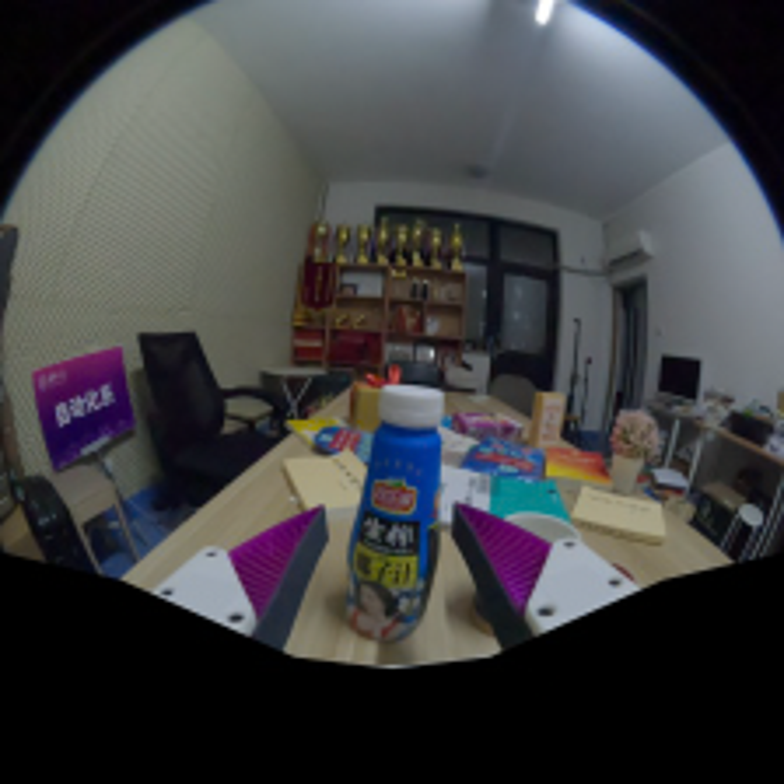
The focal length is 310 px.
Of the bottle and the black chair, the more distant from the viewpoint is the black chair.
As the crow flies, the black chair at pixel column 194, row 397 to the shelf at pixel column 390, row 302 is 7 feet.
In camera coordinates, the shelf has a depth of 10 feet.
